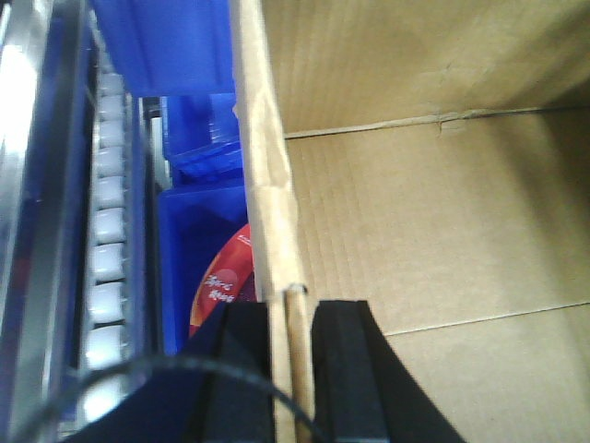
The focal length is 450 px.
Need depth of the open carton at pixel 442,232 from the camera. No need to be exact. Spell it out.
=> Thirty-two centimetres.
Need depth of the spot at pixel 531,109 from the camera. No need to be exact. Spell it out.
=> Thirty-six centimetres.
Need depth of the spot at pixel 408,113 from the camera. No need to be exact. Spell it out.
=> Thirty-four centimetres.
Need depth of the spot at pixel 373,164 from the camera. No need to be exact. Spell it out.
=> Thirty-three centimetres.
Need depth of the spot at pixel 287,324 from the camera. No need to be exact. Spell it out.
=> Ten centimetres.
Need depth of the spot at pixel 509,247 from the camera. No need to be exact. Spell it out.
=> Thirty-two centimetres.
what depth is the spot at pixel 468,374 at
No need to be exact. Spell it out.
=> Twenty-nine centimetres.
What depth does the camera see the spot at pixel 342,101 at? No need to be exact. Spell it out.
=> Thirty-one centimetres.
